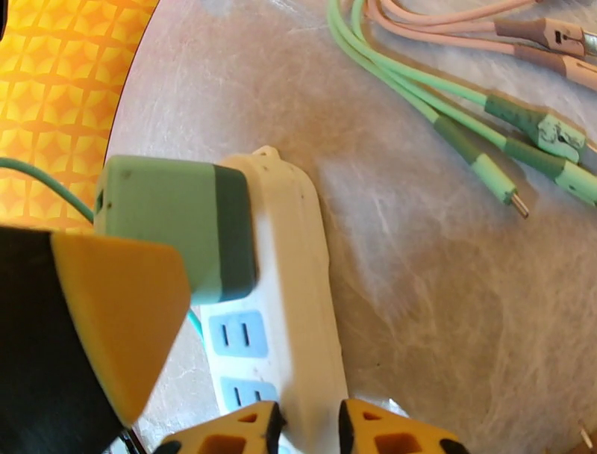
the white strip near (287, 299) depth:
9.4 centimetres
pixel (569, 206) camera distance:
6.1 centimetres
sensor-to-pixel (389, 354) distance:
9.7 centimetres
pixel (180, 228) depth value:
7.8 centimetres
